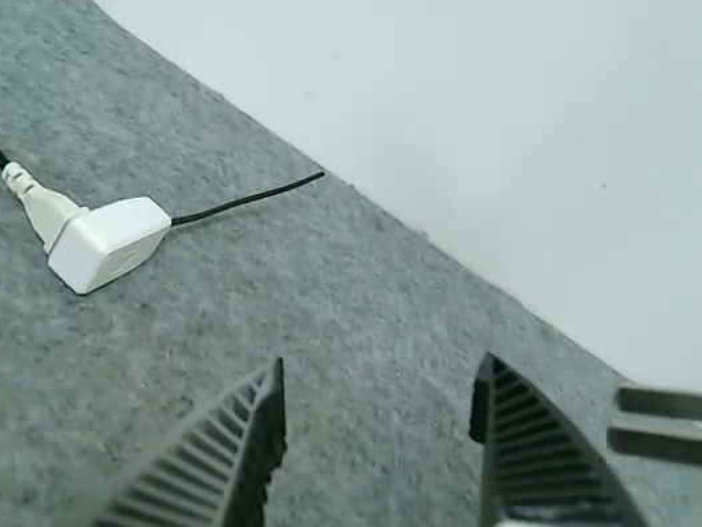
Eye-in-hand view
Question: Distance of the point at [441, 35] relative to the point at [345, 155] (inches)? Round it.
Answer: roughly 4 in

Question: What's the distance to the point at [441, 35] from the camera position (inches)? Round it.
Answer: Approximately 15 in.

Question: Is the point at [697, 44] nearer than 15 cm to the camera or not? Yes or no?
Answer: No.

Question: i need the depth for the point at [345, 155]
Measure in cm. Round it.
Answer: The depth is 42 cm.

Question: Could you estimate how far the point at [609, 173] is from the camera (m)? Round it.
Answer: Depth: 0.40 m.

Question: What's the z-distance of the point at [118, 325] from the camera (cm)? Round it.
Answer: It's 21 cm away.

